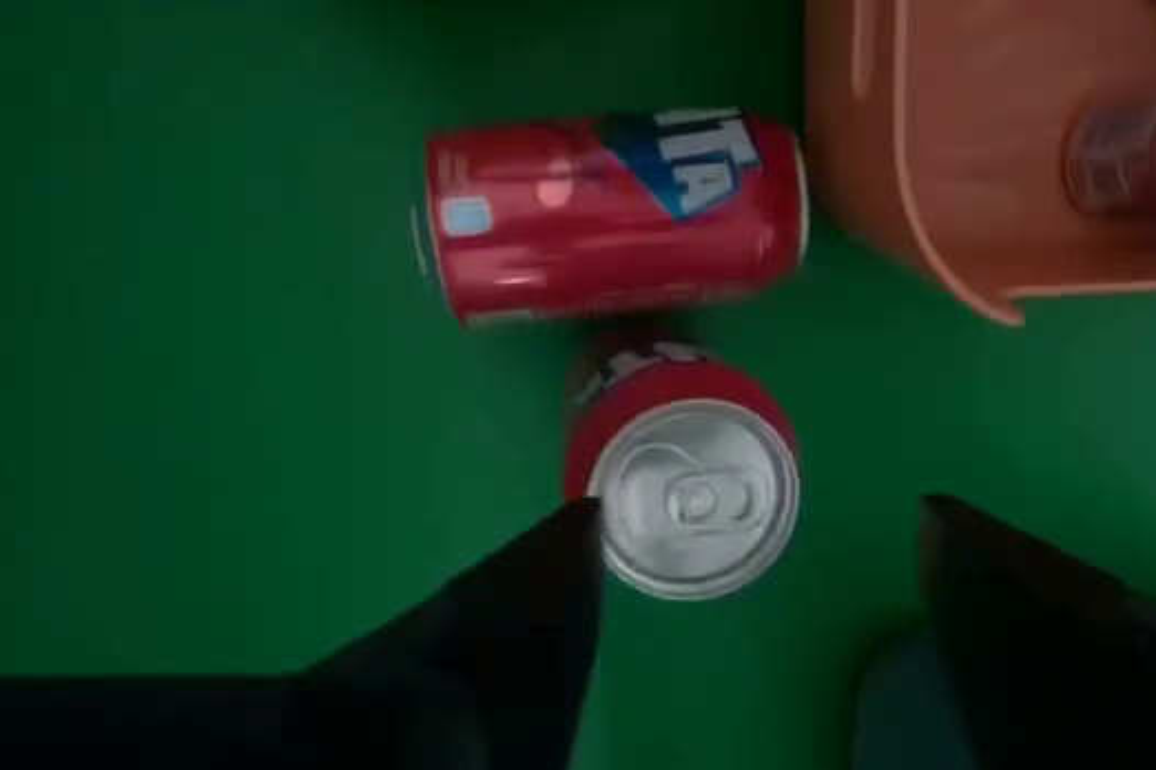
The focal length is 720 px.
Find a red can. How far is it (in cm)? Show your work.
Location: (634, 211)
Edges: (603, 119), (619, 311)
Size in pixels = √((619 - 603)² + (311 - 119)²) = 193 px
Physical size ≈ 6.1 cm
Distance = focal length × physical size / size in pixels = 720 × 6.1 / 193 = 22.8 cm
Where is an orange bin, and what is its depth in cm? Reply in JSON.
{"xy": [948, 80], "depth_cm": 28.6}
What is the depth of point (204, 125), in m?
0.249
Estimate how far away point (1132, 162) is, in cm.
26.5
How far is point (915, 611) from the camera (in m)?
0.345
